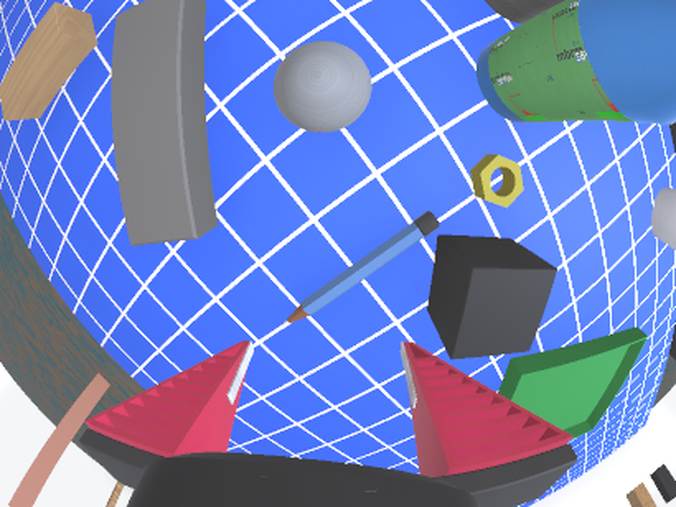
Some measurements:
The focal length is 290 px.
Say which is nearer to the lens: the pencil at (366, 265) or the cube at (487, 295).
the cube

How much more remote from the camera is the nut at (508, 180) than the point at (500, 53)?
roughly 4.2 cm

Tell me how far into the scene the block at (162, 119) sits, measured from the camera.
roughly 10.9 cm

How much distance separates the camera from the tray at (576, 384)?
roughly 20.3 cm

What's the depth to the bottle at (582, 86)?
roughly 6.0 cm

